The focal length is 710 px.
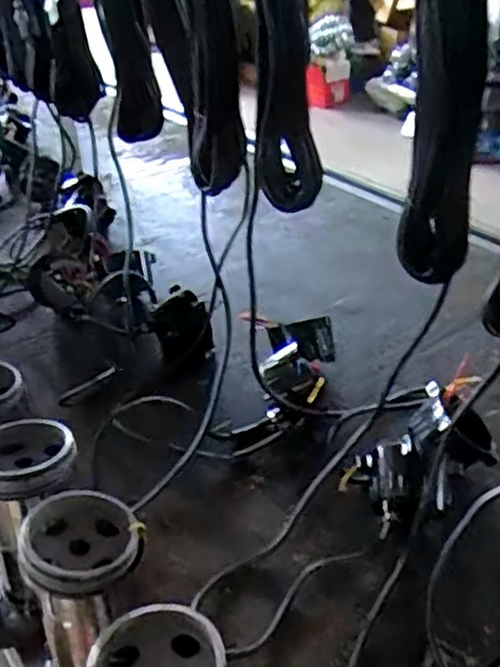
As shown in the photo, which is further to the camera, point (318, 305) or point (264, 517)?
point (318, 305)

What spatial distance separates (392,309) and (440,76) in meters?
0.75

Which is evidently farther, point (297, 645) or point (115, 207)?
point (115, 207)

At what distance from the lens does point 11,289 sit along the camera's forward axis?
127.4cm

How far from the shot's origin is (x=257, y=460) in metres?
0.92

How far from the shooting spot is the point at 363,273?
4.090ft

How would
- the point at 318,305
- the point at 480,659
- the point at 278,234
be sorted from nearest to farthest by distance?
the point at 480,659 → the point at 318,305 → the point at 278,234

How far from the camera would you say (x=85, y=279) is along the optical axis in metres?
1.16

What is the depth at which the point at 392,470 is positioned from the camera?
77.5 cm

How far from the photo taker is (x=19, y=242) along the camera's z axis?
1.44m

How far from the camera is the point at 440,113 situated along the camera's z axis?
0.51 meters

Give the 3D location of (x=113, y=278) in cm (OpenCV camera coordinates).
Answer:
(-21.5, -8.8, 112.7)

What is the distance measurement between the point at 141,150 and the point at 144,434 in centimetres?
115.2

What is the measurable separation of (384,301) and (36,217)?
0.71 meters

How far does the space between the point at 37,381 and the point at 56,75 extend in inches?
18.02

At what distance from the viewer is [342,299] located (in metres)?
1.23

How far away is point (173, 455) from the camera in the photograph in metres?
0.86

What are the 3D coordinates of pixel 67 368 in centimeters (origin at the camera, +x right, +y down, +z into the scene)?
(-27.3, 5.1, 109.1)

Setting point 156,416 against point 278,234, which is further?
point 278,234

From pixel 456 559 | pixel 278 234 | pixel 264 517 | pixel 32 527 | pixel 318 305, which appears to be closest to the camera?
pixel 32 527

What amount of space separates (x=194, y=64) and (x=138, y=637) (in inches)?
21.71

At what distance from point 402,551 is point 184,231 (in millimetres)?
847

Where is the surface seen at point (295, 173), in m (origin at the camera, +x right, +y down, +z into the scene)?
(0.048, -0.171, 0.747)
